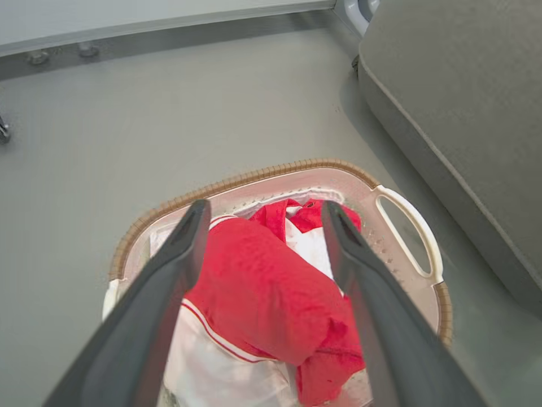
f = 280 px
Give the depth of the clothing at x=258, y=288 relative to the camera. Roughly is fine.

It's roughly 23 centimetres from the lens.

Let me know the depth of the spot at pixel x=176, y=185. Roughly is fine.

That's 44 centimetres.

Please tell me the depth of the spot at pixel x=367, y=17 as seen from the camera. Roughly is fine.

Estimated at 63 centimetres.

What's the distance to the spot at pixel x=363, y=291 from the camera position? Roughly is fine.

It's roughly 7 centimetres from the lens.

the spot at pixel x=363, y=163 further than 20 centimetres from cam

Yes.

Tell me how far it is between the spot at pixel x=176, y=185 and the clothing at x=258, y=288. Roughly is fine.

It comes to 27 centimetres.

